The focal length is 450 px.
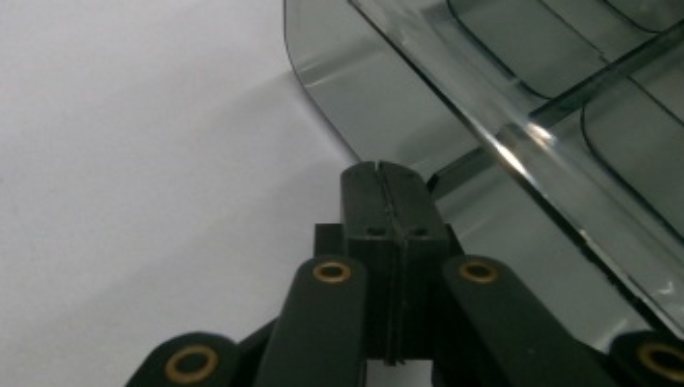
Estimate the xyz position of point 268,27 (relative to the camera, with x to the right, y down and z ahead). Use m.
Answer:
(-0.023, -0.052, 0.139)

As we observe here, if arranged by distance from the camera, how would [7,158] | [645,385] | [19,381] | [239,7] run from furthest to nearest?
[239,7] → [7,158] → [19,381] → [645,385]

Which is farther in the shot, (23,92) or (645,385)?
(23,92)

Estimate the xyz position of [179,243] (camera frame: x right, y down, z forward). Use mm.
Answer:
(-38, 12, 104)

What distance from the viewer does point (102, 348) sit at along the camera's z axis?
0.092 metres

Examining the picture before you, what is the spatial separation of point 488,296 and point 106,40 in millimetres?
126

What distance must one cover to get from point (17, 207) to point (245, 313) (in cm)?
6.0

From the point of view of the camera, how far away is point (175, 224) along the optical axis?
106mm

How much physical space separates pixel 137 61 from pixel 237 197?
0.054 metres

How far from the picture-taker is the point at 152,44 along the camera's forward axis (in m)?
0.130

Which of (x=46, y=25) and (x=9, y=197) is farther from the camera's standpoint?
(x=46, y=25)

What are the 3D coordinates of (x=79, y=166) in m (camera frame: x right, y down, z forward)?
(-0.065, -0.007, 0.109)

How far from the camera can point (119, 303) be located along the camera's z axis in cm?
9.7

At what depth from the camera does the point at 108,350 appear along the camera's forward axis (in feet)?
0.302

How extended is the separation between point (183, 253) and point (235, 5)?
0.084 metres

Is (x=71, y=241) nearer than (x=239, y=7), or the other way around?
(x=71, y=241)

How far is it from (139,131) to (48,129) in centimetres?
2.3

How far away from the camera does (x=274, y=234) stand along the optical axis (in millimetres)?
108

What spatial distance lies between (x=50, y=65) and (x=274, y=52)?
0.207 feet

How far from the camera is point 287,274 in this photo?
10.5cm

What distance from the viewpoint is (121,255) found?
0.332ft

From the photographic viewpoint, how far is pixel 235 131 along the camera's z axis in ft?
0.394

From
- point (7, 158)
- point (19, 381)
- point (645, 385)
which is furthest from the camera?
point (7, 158)
